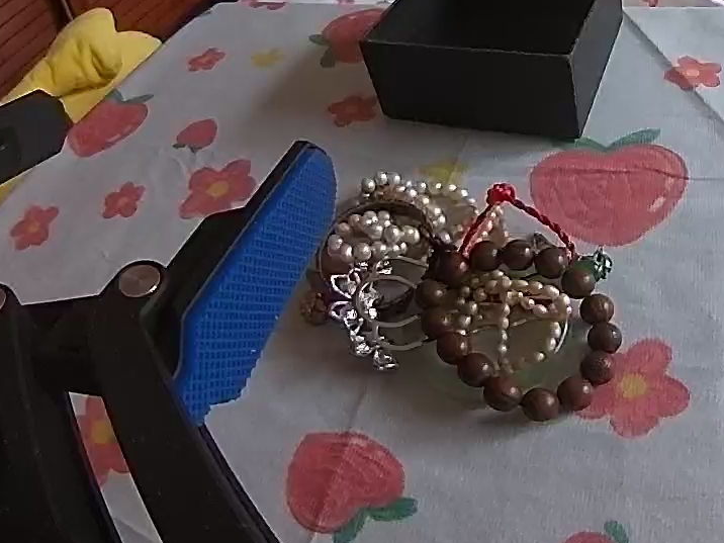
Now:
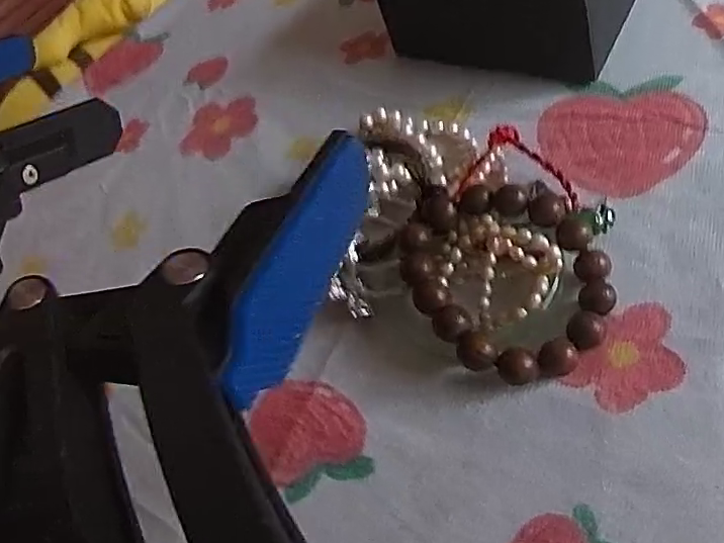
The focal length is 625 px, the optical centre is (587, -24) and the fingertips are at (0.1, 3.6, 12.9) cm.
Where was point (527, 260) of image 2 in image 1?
[538, 308]
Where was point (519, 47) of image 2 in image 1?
[506, 107]
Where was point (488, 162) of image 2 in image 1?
[489, 219]
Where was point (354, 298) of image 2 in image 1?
[378, 353]
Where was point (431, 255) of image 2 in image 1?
[448, 309]
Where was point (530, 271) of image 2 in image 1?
[541, 318]
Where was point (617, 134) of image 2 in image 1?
[604, 187]
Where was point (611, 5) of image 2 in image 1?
[590, 65]
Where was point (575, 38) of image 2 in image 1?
[560, 99]
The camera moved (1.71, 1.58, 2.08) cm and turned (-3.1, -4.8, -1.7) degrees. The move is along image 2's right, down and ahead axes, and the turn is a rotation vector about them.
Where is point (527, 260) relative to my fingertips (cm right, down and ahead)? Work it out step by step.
In image 1: (538, 308)
Lens distortion: large, but it has little effect on this depth
Without the rotation = (538, 308) rotated by (3.1, 4.8, 1.7) degrees = (582, 264)
Shift in x = 582 − 527 = 55 px
Pixels from centre = 582 − 587 = -5 px
Depth = (focal length × move right − pixels from centre × move ahead) / shift = (625 × 1.71 − (-5) × 2.08) / 55 = (1068.75 − (-10.4)) / 55 = 1079.15 / 55 = 19.6 cm
Right of the camera ≈ -2.0 cm
Down from the camera ≈ 9.6 cm
Offset = (right, down, depth) − fingertips = (-2.0, 9.6, 19.6) − (0.1, 3.6, 12.9) = (-2.1, 6.0, 6.7) cm
Between the fingers? no
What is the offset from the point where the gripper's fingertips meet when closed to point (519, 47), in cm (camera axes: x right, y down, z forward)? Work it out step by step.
In image 1: (506, 107)
Lens distortion: small
Without the rotation = (506, 107) rotated by (3.1, 4.8, 1.7) degrees = (556, 70)
Shift in x = 556 − 519 = 37 px
Pixels from centre = 556 − 587 = -31 px
Depth = (focal length × move right − pixels from centre × move ahead) / shift = (625 × 1.71 − (-31) × 2.08) / 37 = (1068.75 − (-64.48)) / 37 = 1133.23 / 37 = 30.6 cm
Right of the camera = (x − centre x) × depth / focal length = (519 − 587) × 30.6 / 625 = -3.3 cm
Down from the camera = (y − centre y) × depth / focal length = (47 − (-24)) × 30.6 / 625 = 3.5 cm
Offset = (right, down, depth) − fingertips = (-3.3, 3.5, 30.6) − (0.1, 3.6, 12.9) = (-3.4, -0.1, 17.7) cm
Between the fingers? no
